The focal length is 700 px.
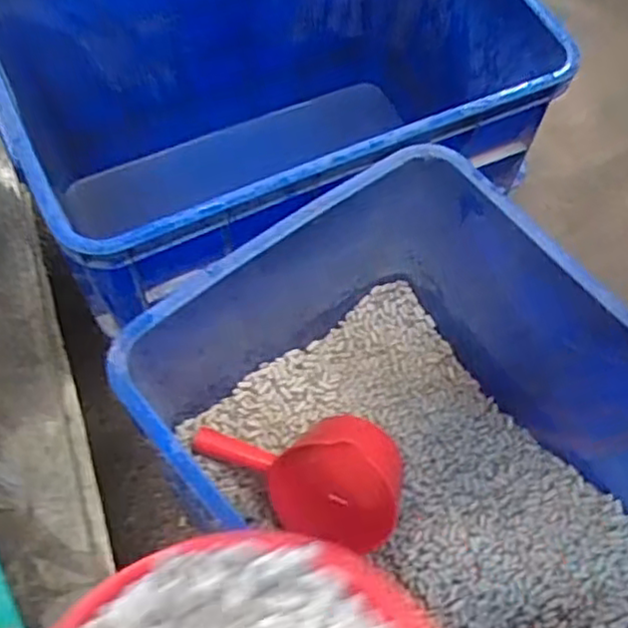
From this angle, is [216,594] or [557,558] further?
[557,558]

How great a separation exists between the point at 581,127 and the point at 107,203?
2.738 ft

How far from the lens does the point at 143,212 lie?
1.271m

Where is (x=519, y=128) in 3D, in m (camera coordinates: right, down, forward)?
(0.245, -0.222, 0.829)

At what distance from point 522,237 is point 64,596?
59.8 cm

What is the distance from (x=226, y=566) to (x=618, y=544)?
631 mm

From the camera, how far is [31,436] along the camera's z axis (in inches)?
32.15

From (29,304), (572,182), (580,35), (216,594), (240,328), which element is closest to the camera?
(216,594)

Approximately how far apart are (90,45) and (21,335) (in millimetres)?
388

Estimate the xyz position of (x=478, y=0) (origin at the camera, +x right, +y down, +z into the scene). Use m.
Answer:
(0.225, -0.427, 0.946)

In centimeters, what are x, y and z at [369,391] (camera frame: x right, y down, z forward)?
(7.6, 10.6, 96.6)

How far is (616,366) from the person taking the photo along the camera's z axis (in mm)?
698

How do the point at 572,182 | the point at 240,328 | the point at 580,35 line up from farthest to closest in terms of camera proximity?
the point at 580,35 > the point at 572,182 > the point at 240,328

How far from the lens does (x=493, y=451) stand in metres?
0.939

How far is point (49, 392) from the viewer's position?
2.766 ft

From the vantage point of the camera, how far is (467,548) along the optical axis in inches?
33.59

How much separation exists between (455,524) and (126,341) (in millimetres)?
479

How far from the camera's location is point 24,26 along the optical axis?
844mm

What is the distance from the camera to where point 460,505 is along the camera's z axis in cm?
88.5

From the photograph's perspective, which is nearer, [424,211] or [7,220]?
[424,211]

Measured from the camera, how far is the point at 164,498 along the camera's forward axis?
930mm

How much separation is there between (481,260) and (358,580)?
500 mm

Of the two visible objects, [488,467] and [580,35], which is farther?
[580,35]
